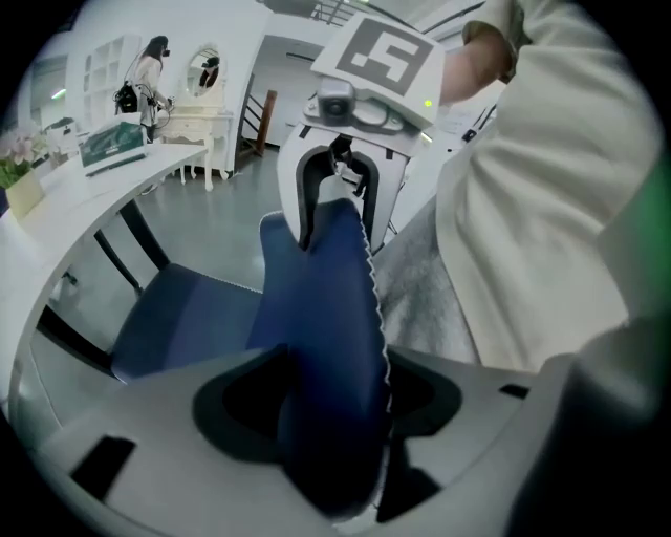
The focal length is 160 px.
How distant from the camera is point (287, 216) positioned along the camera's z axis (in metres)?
0.142

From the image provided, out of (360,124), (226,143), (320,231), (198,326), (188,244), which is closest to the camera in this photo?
(360,124)

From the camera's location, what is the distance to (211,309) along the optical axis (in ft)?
1.148

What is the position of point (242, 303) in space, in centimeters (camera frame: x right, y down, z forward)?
(-23.6, 8.9, 37.0)

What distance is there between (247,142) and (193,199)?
2209 mm

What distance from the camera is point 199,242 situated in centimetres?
98.6

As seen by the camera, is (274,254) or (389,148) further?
(274,254)

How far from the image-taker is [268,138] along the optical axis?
123.47 inches

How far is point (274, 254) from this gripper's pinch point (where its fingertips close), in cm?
10.7

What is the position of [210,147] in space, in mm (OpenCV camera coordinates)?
(-1219, -1200, 1082)

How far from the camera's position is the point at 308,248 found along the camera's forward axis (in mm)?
147

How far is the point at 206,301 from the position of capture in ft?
1.173

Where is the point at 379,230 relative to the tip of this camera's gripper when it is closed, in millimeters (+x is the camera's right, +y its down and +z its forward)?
(33, -89, 30)

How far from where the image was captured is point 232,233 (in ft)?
3.815

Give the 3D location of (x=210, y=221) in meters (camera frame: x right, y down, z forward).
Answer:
(-1.080, -0.412, 1.144)

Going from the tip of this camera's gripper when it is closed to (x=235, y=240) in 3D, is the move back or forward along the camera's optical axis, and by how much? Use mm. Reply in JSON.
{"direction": "forward", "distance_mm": 1020}

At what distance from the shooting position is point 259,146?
2.505 meters

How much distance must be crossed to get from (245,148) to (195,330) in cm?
346.1

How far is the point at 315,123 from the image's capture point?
0.352 feet

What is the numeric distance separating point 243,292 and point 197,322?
15.3cm

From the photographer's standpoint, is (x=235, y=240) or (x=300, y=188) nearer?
(x=300, y=188)

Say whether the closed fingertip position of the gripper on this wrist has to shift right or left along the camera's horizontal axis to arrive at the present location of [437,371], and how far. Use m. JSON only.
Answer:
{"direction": "right", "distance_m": 0.033}

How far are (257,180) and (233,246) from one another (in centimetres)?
132.6

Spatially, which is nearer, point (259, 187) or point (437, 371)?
point (437, 371)

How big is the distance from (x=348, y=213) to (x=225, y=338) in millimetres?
395

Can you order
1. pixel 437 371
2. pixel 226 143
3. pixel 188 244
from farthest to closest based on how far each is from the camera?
pixel 226 143, pixel 188 244, pixel 437 371

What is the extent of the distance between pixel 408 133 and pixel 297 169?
3.99 inches
